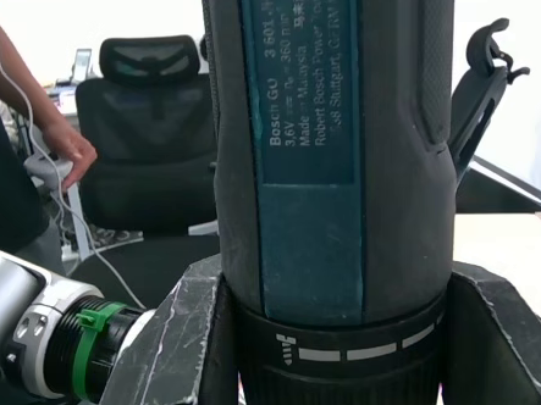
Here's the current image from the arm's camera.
Quick check: how far is the point at x=73, y=146 from the point at x=414, y=239, in cm? Round it.
81

Report the point-to-point distance between the point at x=421, y=395 and the point at x=393, y=70. Report lengths in cm. Round it.
5

Quick sanity check: the point at x=73, y=146 more than 40 centimeters out from the camera?
yes

How far off is the point at x=287, y=4 from whoever took this picture, in cm? Round it.
6

dist the point at x=221, y=327 to the point at x=287, y=4, in cm? Round it.
4

